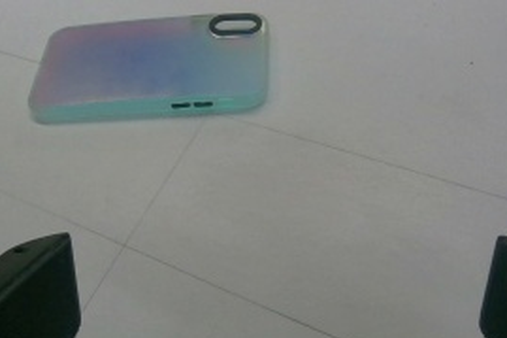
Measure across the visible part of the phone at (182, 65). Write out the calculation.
Physical size ≈ 14.7 cm
Opposite edges: (36, 76), (267, 60)
Size in the image = √((267 - 36)² + (76 - 60)²) = 232 px
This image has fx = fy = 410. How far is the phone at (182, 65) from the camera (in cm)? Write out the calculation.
Depth = focal length × physical size / size in the image = 410 × 14.7 / 232 = 26.0 cm
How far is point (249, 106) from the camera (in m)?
0.236
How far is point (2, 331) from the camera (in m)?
0.066
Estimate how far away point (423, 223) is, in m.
0.192
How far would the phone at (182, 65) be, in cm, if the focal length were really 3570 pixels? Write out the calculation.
Depth = focal length × physical size / size in the image = 3570 × 14.7 / 232 = 226.2 cm
